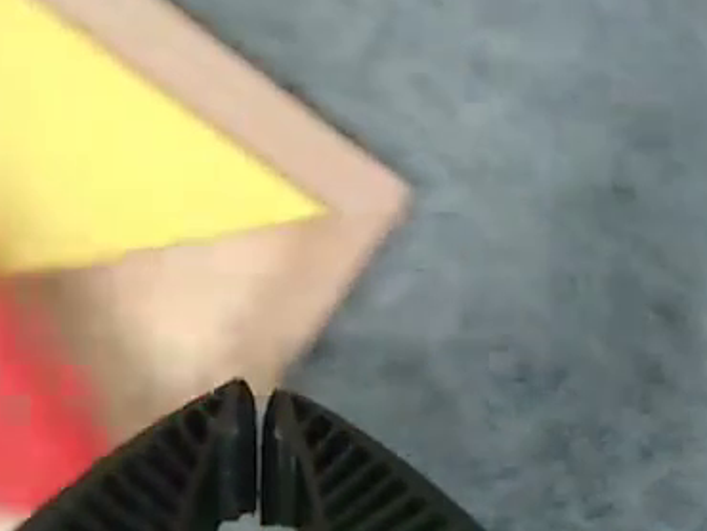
How far back from the lens is the point at (182, 495)? Approx. 0.103 m.
Is the yellow triangle at (20, 123) farther from the camera than the point at (662, 84)? Return a boolean. False
Distance from the point at (159, 92) to the yellow triangle at (20, 123)? Approx. 0.023 m.
the depth at the point at (159, 92)? Approx. 0.141 m.
How far away does the point at (224, 243) sit from the point where this was shot? Approx. 0.149 m.
Please tell me the depth of the point at (287, 20) as seen from the camera. Approx. 0.147 m.
Tell me the distance from the camera to the point at (560, 224). Approx. 0.167 m.
